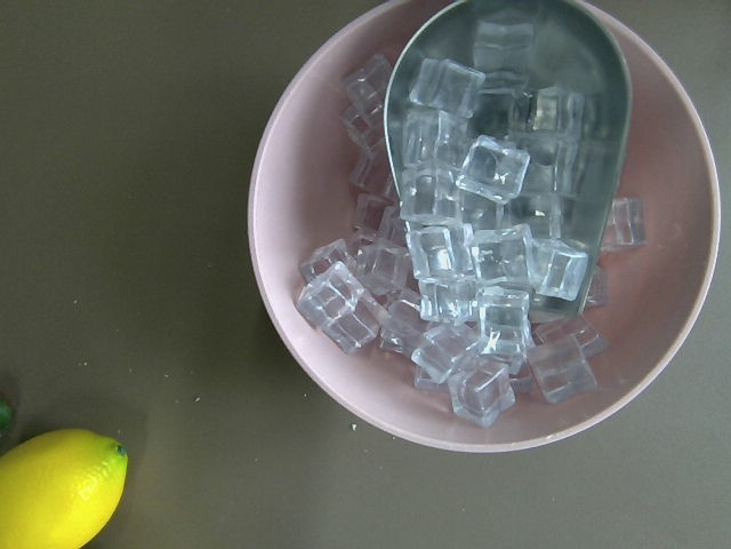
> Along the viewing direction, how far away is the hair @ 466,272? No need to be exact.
Not in frame.
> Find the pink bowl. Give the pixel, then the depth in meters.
297,173, 0.26 meters
